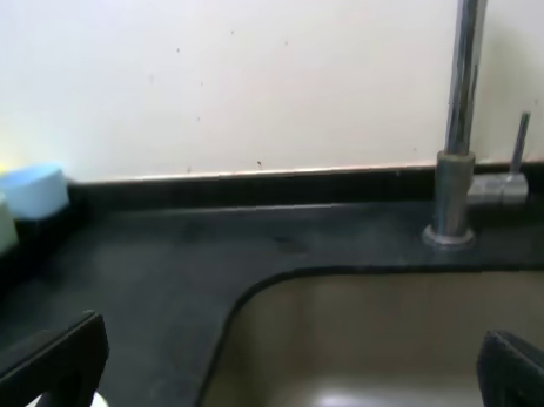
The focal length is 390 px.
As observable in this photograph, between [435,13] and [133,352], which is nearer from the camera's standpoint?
[133,352]

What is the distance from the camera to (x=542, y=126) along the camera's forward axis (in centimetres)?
46.8

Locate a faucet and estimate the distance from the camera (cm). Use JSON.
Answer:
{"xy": [455, 168], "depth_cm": 38.4}

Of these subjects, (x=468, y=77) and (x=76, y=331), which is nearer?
(x=76, y=331)

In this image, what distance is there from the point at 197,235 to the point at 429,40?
1.207 ft

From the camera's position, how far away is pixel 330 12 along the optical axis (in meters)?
0.44

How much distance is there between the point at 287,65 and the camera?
1.544 ft

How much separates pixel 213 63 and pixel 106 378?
36.1 centimetres

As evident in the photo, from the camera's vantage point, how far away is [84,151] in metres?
0.56

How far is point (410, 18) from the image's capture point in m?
0.43

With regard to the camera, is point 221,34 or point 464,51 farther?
point 221,34

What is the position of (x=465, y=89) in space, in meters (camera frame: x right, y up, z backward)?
(0.185, 0.109, -0.357)

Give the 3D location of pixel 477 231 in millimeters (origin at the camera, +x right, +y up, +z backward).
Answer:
(241, -33, -436)

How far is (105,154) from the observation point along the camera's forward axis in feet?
1.81

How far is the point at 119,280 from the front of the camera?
0.43 m

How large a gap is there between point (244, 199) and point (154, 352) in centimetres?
25.9

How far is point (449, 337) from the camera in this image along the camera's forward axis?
1.384 ft

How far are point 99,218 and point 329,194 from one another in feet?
1.11
